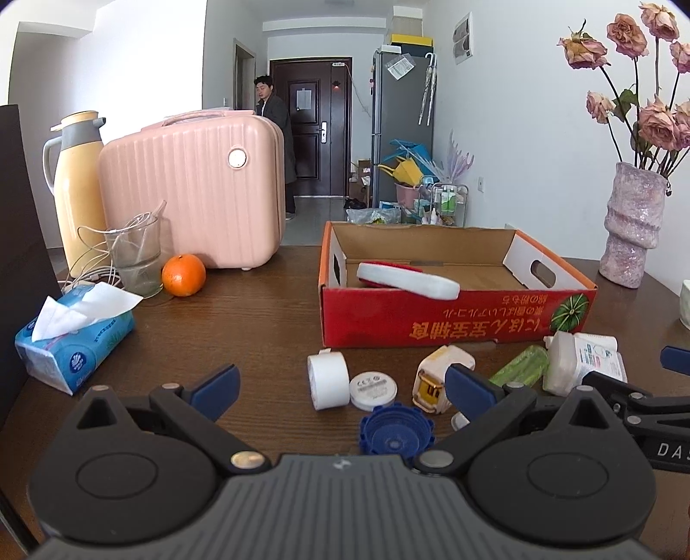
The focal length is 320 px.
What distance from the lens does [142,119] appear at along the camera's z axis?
215.0 centimetres

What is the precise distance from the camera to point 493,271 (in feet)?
1.664

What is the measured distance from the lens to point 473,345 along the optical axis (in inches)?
12.86

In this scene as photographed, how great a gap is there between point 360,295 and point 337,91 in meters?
4.629

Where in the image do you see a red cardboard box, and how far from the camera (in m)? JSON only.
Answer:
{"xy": [457, 321], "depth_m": 0.310}

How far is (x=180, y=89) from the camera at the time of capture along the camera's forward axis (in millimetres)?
2070

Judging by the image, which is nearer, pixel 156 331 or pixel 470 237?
pixel 156 331

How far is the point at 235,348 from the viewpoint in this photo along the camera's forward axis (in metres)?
0.323

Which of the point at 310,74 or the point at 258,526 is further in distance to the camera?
the point at 310,74

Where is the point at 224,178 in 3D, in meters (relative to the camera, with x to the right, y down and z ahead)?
(-0.166, -0.153, 0.412)

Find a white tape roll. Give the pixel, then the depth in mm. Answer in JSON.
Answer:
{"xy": [327, 379], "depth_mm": 233}

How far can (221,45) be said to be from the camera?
2.255 metres

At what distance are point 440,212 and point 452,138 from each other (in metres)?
0.789

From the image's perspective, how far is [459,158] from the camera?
81.86 inches

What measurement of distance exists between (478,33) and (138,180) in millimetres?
2083

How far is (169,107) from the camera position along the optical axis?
7.001 ft

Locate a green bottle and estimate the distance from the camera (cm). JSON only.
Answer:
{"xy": [519, 372], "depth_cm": 24.6}

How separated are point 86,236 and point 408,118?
285.9 cm

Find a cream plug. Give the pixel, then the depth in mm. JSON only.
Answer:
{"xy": [433, 381], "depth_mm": 233}

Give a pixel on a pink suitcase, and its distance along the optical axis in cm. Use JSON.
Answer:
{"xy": [194, 194], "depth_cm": 41.9}

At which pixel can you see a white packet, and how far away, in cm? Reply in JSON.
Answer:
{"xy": [578, 362], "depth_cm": 22.9}

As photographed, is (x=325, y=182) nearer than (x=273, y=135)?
No

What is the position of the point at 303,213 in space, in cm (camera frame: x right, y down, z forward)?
(-48.4, -91.4, 389.3)
